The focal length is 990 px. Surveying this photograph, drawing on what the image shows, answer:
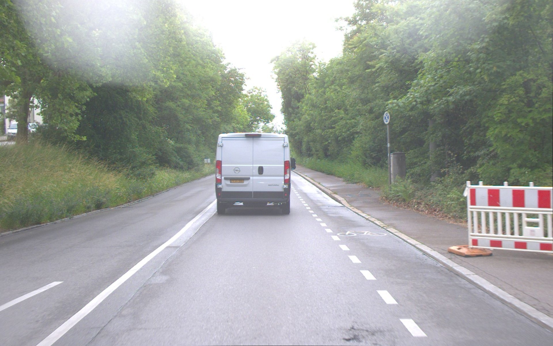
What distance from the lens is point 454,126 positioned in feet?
98.8

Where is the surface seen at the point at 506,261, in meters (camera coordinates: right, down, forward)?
(3.29, 1.29, 13.99)

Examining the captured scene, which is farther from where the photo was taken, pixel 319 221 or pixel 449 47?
pixel 449 47

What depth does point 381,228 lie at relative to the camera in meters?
20.6

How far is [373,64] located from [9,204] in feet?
69.7

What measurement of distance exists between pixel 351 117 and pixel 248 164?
35221 millimetres

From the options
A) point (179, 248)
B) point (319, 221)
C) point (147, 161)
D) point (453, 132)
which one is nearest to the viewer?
point (179, 248)

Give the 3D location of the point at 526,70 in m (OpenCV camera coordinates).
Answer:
(5.59, -2.18, 21.86)

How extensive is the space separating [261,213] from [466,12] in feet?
25.5

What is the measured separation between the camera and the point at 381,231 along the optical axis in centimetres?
1989

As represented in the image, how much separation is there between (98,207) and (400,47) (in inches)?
426

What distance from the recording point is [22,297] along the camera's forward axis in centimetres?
1090

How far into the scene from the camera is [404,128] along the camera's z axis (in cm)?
3790

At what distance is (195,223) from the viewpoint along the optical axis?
74.2ft

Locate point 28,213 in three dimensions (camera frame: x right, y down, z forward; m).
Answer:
(-5.42, 0.97, 21.74)

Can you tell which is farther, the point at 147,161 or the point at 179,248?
the point at 147,161

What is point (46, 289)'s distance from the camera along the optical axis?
37.8ft

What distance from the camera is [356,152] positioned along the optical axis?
60.4 meters

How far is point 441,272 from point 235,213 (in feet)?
45.2

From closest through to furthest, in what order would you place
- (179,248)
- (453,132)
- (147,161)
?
(179,248)
(453,132)
(147,161)

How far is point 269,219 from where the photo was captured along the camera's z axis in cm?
2385

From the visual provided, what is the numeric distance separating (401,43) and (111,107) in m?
21.1
